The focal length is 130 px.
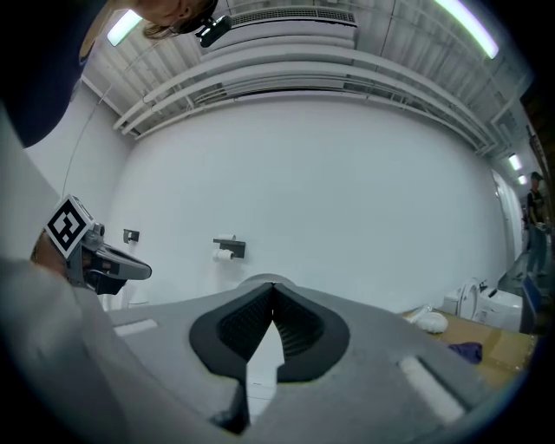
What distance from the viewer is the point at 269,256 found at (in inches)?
28.72

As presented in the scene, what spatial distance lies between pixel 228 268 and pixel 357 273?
2.477ft

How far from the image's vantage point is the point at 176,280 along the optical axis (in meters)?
0.76

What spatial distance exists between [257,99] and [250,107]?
5.39 inches

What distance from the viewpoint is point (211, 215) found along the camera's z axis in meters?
0.83

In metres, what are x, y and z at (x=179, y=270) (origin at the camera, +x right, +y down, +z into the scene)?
(-0.688, 0.362, 0.775)

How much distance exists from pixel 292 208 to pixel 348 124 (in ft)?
2.97

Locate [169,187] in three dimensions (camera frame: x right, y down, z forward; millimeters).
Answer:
(-929, -276, 947)

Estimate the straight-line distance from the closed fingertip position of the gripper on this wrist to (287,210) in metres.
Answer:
0.68

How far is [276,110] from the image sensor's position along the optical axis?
0.99 meters

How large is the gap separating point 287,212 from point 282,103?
3.568 ft

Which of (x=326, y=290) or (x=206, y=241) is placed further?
(x=206, y=241)

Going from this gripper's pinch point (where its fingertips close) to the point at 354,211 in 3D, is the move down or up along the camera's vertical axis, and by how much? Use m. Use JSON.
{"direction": "up", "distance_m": 0.103}

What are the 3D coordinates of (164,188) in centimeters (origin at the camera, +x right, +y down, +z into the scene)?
(-100.4, -27.7, 95.6)

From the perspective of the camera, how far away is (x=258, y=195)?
0.82 metres

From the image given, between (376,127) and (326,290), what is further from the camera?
(376,127)

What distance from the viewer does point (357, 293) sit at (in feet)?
2.02

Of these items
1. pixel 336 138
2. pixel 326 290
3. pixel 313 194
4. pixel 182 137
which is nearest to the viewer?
pixel 326 290

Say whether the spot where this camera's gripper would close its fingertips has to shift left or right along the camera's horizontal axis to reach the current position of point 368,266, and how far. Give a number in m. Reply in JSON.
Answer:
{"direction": "right", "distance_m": 0.544}

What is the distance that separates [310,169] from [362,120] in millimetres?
774

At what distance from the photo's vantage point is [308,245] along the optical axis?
71.6cm

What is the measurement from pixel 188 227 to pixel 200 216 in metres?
0.13

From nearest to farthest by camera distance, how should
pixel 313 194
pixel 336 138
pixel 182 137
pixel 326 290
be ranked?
pixel 326 290 → pixel 313 194 → pixel 336 138 → pixel 182 137

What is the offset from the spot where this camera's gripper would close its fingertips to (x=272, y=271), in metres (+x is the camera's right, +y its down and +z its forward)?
(-0.011, 0.242, 0.599)

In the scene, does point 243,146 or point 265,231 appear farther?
point 243,146

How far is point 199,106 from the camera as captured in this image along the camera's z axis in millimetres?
1075

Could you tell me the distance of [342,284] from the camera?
25.22 inches
